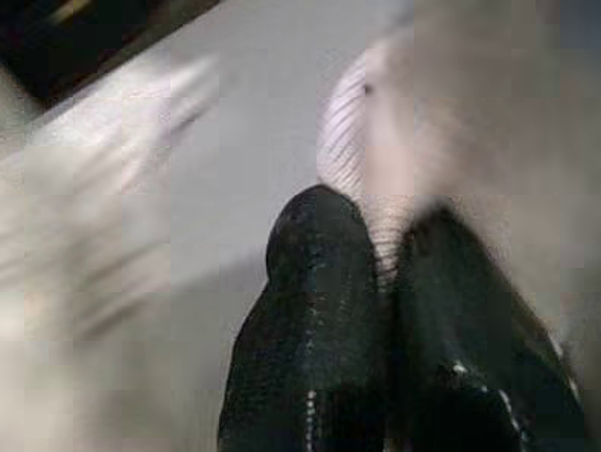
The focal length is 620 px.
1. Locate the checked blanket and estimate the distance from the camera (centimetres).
Can't see any checked blanket
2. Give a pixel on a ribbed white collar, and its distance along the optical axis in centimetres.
x=355, y=148, 8.5 centimeters
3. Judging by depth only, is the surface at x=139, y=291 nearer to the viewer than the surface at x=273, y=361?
No
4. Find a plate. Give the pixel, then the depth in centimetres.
No plate in view
